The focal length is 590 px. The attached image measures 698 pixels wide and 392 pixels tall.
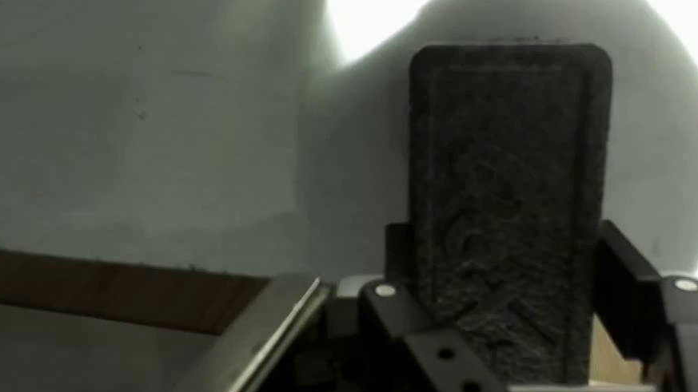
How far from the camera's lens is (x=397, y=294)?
121 mm

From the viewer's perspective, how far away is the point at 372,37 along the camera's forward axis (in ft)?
0.601

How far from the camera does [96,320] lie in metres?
0.444

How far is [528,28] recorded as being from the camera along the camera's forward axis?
0.171 m

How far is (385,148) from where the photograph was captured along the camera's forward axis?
0.191m

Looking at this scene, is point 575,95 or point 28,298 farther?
point 28,298

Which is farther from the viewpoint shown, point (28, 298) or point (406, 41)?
point (28, 298)

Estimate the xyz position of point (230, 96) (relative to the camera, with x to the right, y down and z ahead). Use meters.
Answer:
(-0.039, -0.033, 0.201)

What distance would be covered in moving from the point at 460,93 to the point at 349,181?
5.8cm

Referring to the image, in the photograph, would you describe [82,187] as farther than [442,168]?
Yes

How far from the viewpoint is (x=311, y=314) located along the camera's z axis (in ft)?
0.376

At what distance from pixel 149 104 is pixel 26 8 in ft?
0.172

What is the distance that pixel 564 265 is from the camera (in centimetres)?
15.1

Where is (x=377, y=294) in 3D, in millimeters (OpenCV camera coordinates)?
(6, 21, 121)

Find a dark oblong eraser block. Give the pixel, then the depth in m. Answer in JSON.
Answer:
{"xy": [509, 149], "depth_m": 0.153}

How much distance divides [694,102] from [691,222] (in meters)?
0.036

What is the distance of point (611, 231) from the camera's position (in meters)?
0.151

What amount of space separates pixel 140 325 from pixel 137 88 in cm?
28.1
